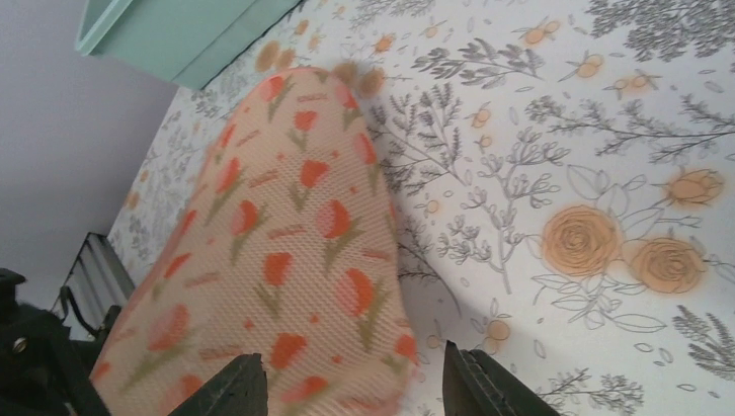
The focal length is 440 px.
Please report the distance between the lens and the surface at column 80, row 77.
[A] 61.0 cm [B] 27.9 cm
[A] 61.0 cm
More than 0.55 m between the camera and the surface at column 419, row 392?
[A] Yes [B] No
[B] No
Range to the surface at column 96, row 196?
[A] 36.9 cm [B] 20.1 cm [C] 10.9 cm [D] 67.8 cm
[D] 67.8 cm
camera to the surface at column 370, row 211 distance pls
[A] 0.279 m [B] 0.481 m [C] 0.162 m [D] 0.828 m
[A] 0.279 m
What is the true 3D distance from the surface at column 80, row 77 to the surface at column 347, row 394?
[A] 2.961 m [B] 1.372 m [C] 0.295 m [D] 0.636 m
[D] 0.636 m
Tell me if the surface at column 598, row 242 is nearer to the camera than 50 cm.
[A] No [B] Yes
[B] Yes
